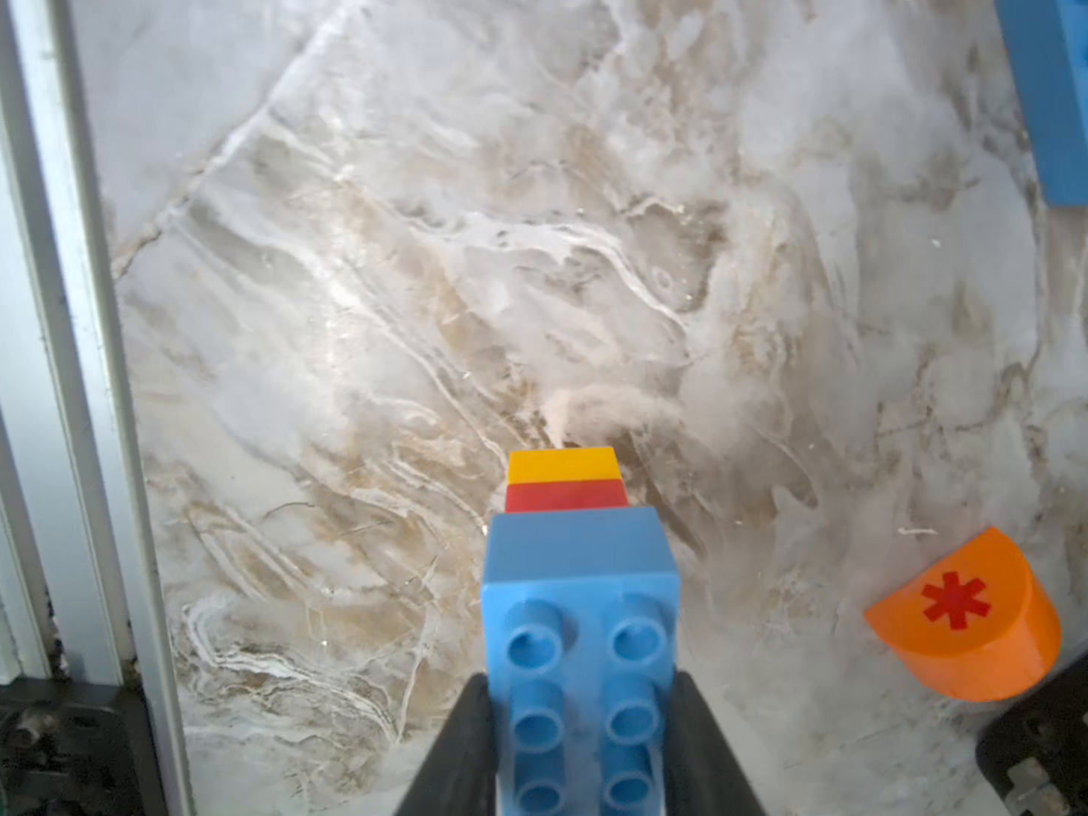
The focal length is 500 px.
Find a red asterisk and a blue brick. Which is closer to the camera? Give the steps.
Red asterisk: pixel (953, 599), depth ≈ 20.3 cm
Blue brick: pixel (580, 571), depth ≈ 7.9 cm
Compare the depths: 7.9 < 20.3
Closer: blue brick
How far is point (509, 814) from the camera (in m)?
0.093
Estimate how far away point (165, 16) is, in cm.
13.8
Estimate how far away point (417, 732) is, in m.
0.244
